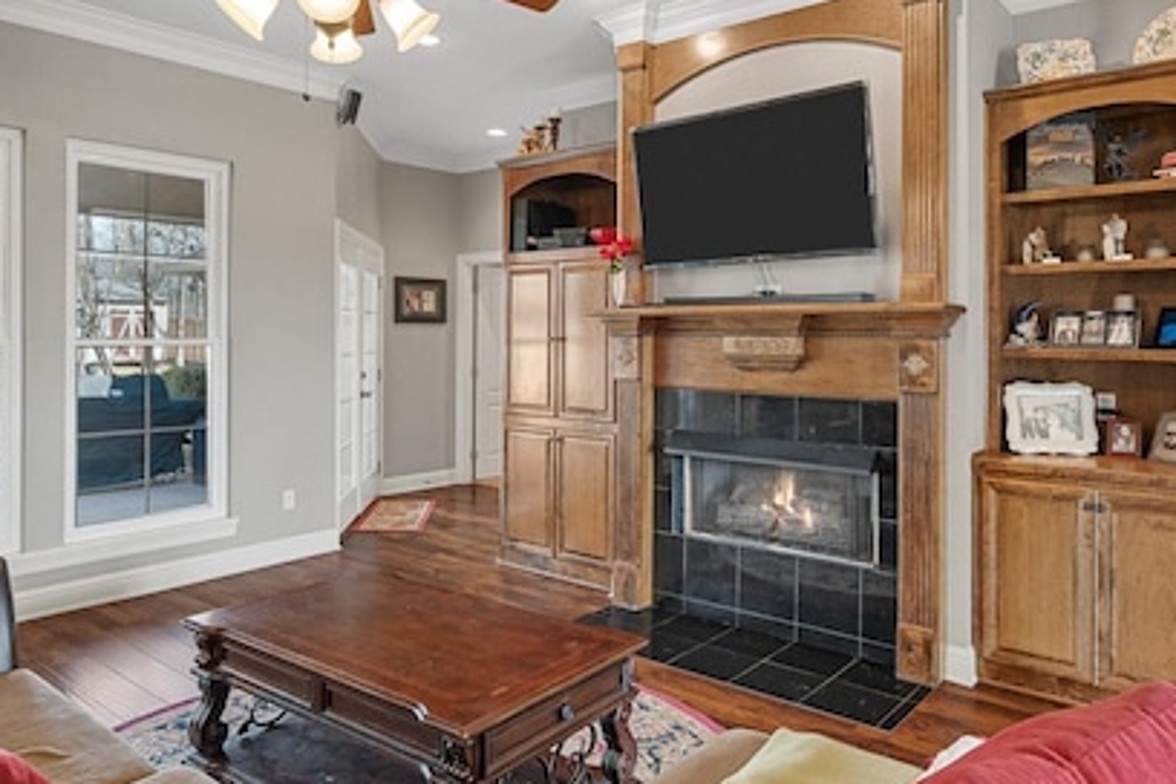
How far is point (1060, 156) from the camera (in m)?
3.58
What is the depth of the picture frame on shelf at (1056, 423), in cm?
348.2
